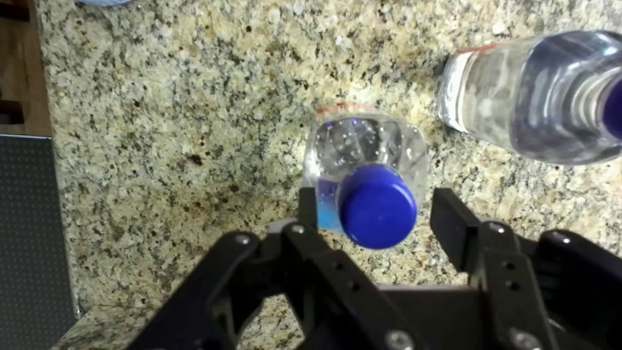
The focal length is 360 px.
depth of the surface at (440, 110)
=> I'd estimate 28.5 cm.
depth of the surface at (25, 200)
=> I'd estimate 125.9 cm.
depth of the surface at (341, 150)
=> I'd estimate 17.3 cm.
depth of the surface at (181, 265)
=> I'd estimate 34.5 cm.
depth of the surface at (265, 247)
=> I'd estimate 12.0 cm.
